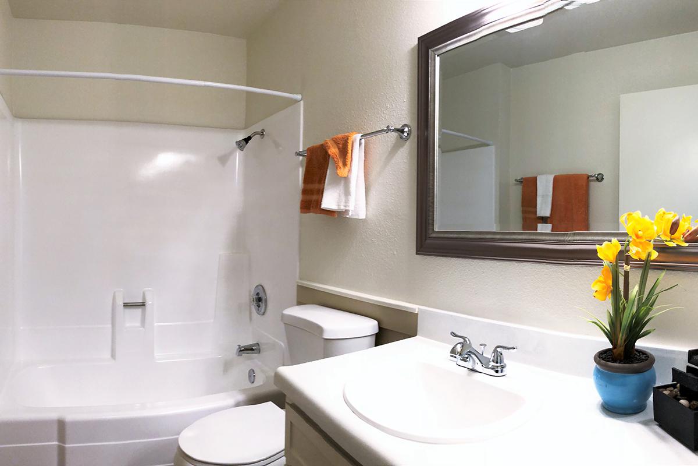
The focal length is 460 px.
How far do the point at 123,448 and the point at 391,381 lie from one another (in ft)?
4.27

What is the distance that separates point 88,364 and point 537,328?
250cm

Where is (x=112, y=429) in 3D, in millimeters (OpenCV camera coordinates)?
(-939, 777, 1810)

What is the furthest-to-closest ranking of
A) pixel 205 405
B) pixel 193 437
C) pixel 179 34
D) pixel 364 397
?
1. pixel 179 34
2. pixel 205 405
3. pixel 193 437
4. pixel 364 397

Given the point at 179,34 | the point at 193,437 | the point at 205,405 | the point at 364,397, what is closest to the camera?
the point at 364,397

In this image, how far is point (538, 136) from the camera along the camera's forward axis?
120 cm

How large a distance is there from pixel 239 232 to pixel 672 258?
2506mm

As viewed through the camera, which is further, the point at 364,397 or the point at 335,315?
the point at 335,315

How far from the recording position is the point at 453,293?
1.43 metres

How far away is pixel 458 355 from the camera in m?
1.20

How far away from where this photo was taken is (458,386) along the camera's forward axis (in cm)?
113

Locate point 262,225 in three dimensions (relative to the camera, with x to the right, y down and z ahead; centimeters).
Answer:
(-52, -5, 274)

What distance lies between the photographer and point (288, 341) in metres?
1.85

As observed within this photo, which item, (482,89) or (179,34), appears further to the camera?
(179,34)

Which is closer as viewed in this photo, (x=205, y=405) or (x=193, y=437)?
(x=193, y=437)

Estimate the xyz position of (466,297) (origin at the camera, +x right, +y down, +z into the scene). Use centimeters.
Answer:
(36, 20, 139)

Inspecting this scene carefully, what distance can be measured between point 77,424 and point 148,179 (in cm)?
153

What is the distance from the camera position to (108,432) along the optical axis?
181 centimetres

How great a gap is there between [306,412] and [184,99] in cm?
249

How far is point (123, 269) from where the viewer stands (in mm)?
2801

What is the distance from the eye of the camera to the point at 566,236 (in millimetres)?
1133

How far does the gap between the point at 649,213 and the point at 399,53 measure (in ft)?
3.28

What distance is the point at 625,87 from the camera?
1.04m
